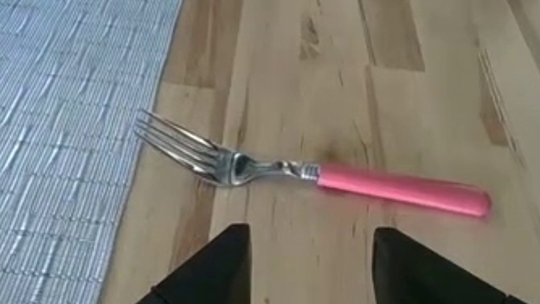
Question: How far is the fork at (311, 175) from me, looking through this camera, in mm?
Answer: 285 mm

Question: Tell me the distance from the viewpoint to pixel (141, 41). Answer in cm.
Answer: 35.4 cm

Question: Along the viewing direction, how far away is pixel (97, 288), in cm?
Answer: 23.4 cm

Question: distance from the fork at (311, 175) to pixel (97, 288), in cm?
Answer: 12.2 cm

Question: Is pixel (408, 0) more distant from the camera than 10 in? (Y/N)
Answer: Y

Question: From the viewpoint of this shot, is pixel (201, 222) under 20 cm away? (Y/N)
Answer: N

